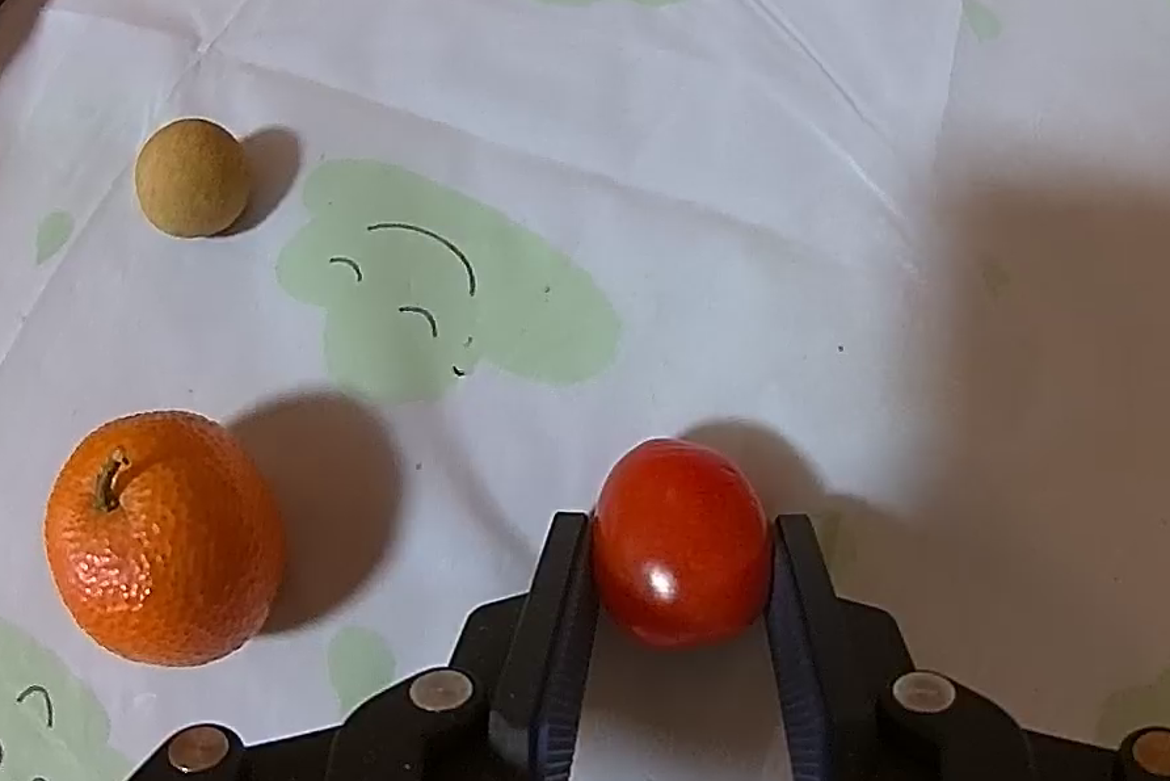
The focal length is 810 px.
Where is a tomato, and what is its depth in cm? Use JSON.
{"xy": [682, 559], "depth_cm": 10.7}
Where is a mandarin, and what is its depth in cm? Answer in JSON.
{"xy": [163, 538], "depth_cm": 9.1}
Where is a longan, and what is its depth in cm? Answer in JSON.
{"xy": [192, 176], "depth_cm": 13.2}
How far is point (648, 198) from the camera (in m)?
0.154
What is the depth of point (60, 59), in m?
0.163
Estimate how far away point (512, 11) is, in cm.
17.3
